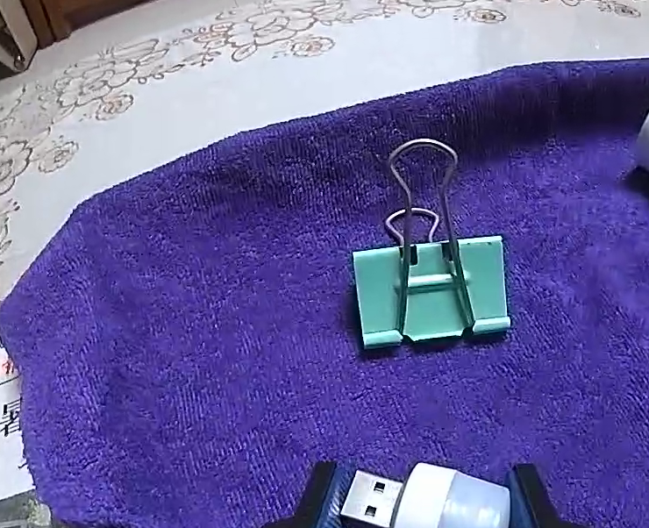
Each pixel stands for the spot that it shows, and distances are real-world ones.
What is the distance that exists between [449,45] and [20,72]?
176.3cm

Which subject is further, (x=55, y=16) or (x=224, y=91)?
(x=55, y=16)

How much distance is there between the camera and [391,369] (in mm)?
141

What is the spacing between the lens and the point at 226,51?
0.304m

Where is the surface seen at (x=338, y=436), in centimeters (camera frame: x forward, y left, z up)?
(13.1, -0.3, -4.3)

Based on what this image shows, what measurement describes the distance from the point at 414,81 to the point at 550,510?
8.45 inches

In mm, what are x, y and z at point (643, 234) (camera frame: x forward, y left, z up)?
(161, -108, 13)

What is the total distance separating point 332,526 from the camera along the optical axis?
0.321ft

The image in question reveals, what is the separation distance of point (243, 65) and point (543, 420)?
0.245 metres

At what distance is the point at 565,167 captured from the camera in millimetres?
187

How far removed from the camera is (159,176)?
0.162 metres

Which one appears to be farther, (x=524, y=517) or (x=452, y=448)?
(x=452, y=448)

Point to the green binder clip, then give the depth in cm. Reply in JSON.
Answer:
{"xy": [431, 296], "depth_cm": 14.3}

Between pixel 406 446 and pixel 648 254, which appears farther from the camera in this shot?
pixel 648 254

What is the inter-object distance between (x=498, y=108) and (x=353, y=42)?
0.138 metres

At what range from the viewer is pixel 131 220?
0.158m

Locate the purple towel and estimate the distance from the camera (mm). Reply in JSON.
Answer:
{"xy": [222, 348], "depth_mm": 149}

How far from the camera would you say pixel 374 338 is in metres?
0.142

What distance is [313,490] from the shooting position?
4.01 inches
